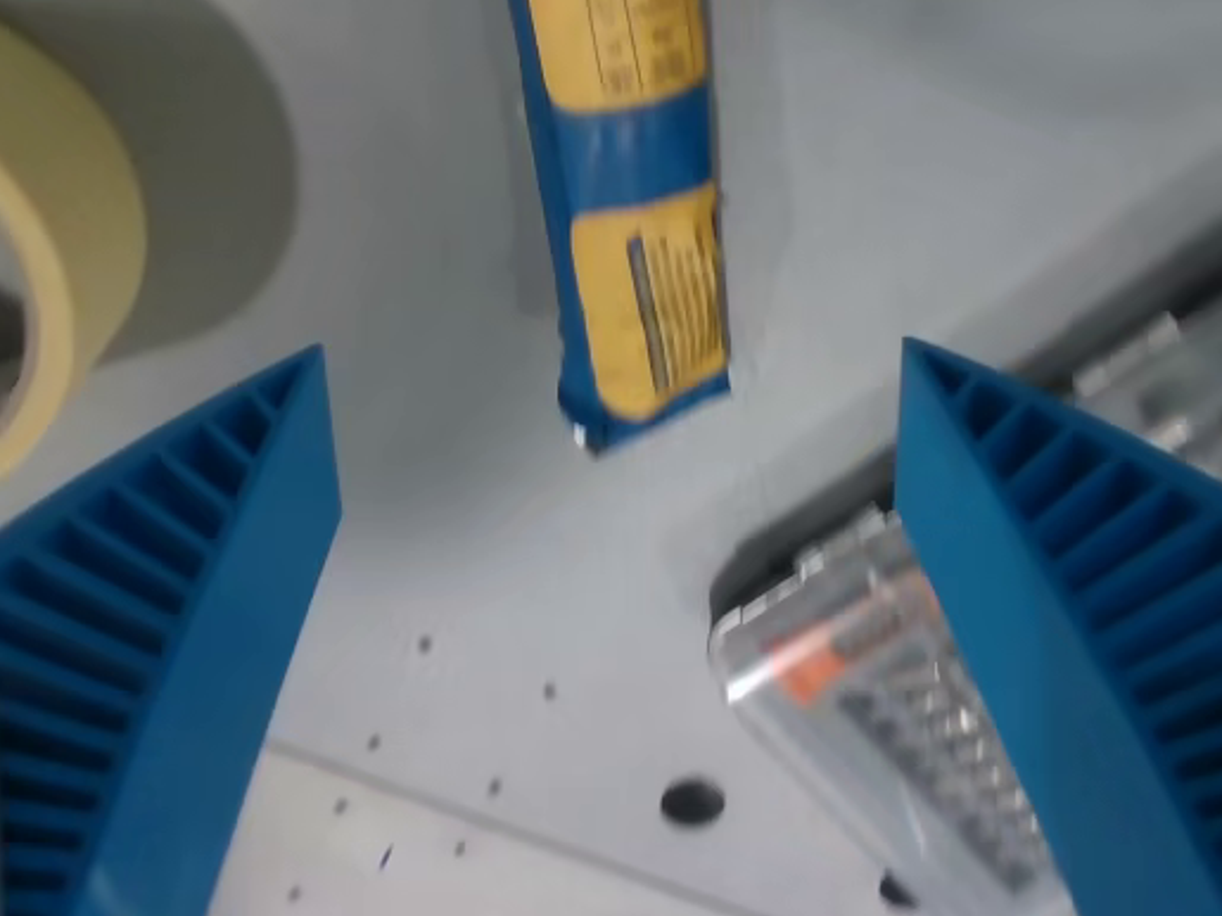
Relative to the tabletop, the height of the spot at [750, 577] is 0.0 centimetres.
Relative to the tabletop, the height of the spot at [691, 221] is 2.6 centimetres.
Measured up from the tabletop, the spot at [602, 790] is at 0.0 centimetres.
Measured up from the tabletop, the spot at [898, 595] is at 1.8 centimetres.
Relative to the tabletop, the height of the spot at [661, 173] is 2.8 centimetres.
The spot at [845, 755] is 1.9 centimetres above the tabletop.
